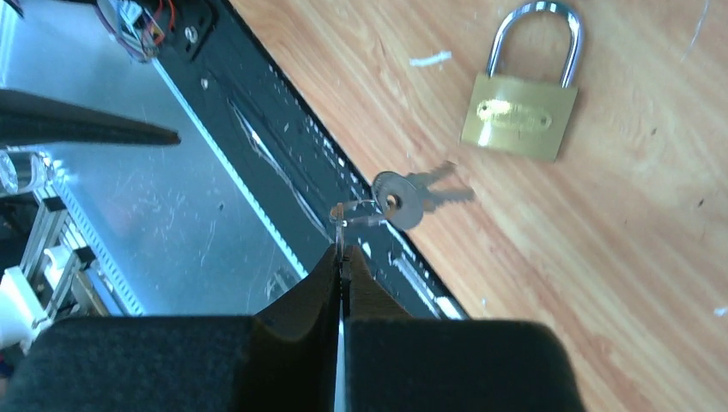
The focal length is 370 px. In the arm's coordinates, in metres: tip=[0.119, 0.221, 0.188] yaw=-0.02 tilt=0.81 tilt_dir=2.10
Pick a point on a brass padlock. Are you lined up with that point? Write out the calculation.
Brass padlock: at (519, 112)
Where the gripper would land if lowered vertically: (458, 190)
Gap right in the picture ~ 0.044 m
Gap up in the picture ~ 0.061 m
Picture right, in the arm's axes = (cos(yaw), sin(yaw)) = (cos(-0.02), sin(-0.02)) = (1.000, -0.020)
Picture up, in the arm's axes = (-sin(yaw), cos(yaw)) = (0.020, 1.000)
Move = gap right * picture right + gap up * picture up = 0.044 * (1.000, -0.020) + 0.061 * (0.020, 1.000) = (0.045, 0.060) m
New position = tip + move = (0.119, 0.221) + (0.045, 0.060) = (0.164, 0.281) m
Length of the move = sqrt(0.045**2 + 0.060**2) = 0.075 m
Lined up (within 0.02 m)? 0.075 >= 0.02, so no
